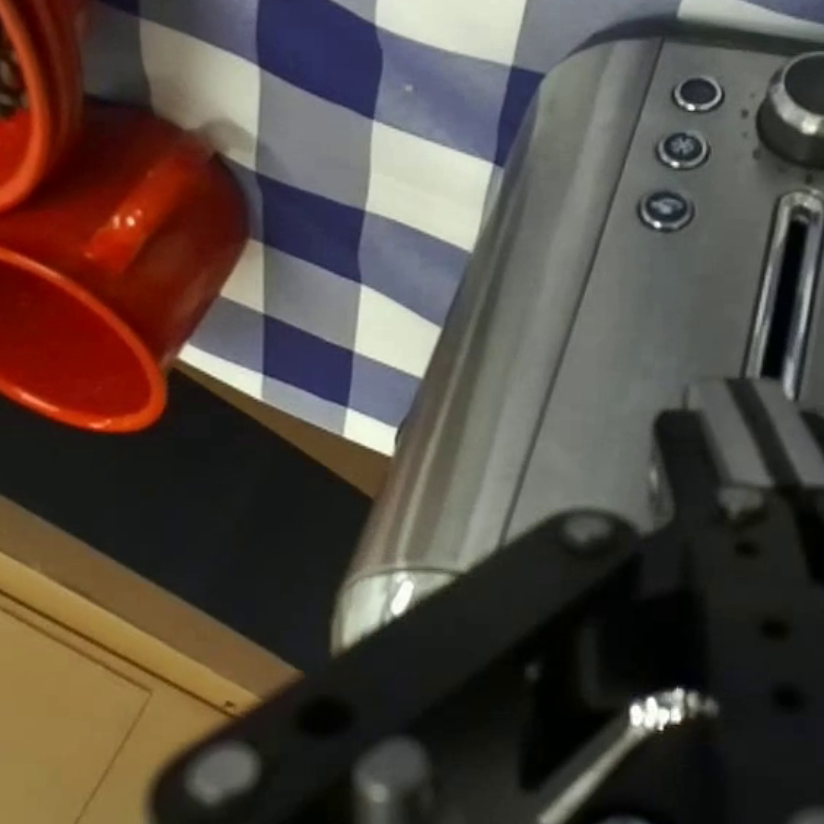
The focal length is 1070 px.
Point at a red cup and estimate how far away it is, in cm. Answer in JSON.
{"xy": [124, 225], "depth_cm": 33.9}
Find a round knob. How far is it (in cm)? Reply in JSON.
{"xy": [818, 115], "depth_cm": 23.9}
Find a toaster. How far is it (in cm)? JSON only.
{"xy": [799, 213], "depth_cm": 23.9}
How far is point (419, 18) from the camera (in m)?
0.309
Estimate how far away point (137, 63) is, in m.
0.359
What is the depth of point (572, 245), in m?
0.239
